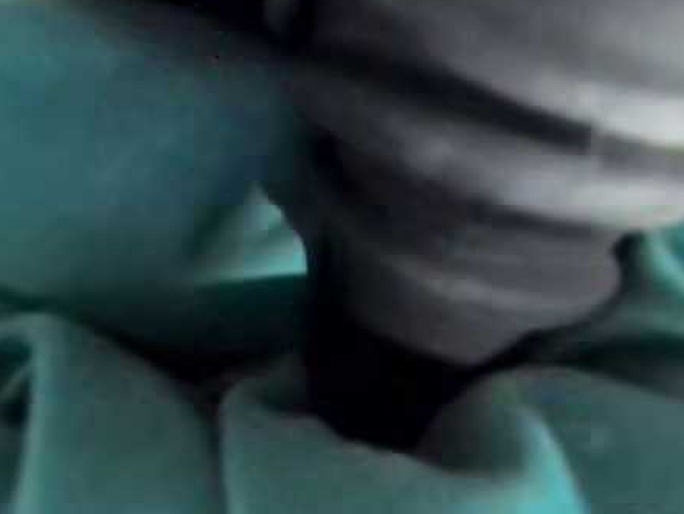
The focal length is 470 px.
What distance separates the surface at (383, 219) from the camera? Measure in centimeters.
6.9 centimeters
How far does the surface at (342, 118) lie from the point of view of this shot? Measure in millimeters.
66 millimeters
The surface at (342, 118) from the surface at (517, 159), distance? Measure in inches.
0.9 inches
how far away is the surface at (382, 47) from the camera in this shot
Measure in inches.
2.4 inches
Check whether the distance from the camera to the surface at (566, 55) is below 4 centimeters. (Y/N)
N
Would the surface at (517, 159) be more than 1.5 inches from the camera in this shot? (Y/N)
Y
